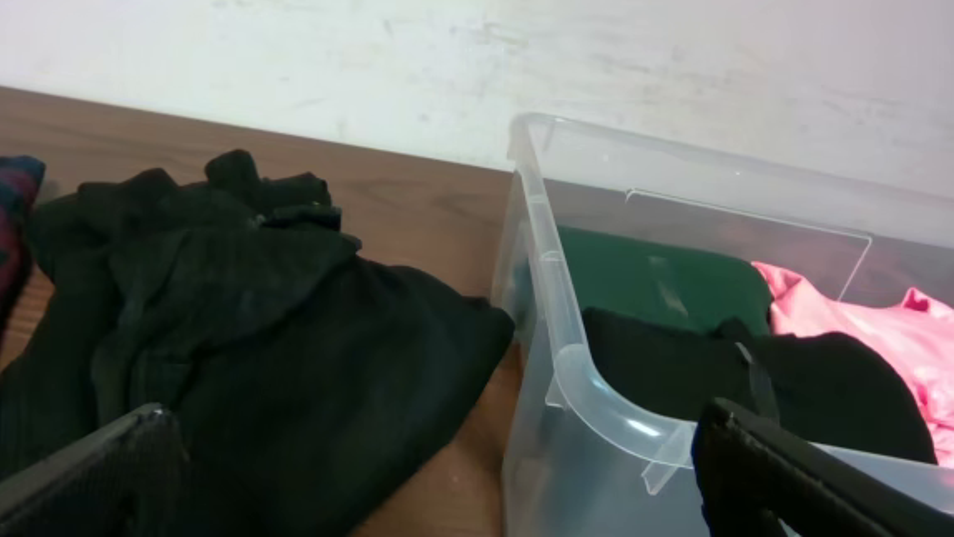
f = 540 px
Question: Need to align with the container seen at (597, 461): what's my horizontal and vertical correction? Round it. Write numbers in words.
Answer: right by six centimetres, then down by seven centimetres

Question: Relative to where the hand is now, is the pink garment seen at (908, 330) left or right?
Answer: right

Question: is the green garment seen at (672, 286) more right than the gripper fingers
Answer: yes

